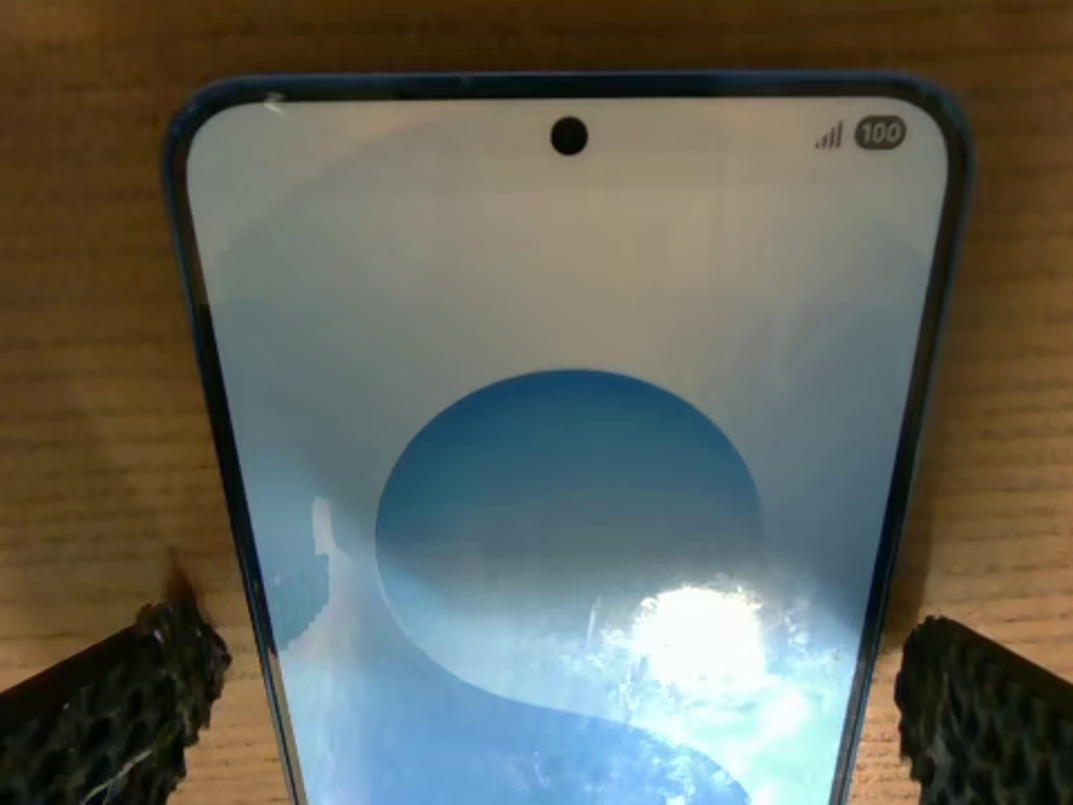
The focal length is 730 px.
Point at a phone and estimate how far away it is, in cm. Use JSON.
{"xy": [566, 289], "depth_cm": 7.5}
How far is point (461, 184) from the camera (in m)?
0.072
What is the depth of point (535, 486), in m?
0.083
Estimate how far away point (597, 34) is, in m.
0.070
